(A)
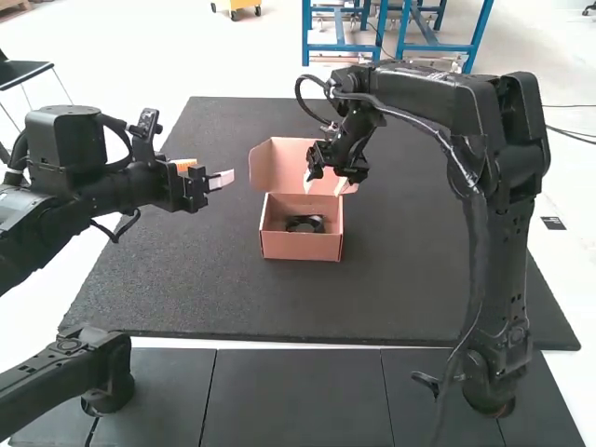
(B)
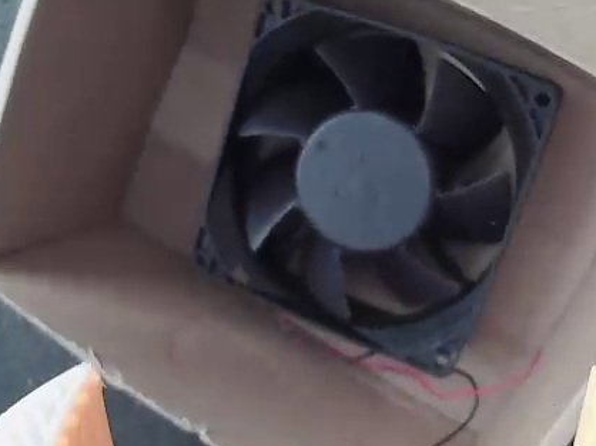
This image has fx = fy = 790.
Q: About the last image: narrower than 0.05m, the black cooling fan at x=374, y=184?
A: No
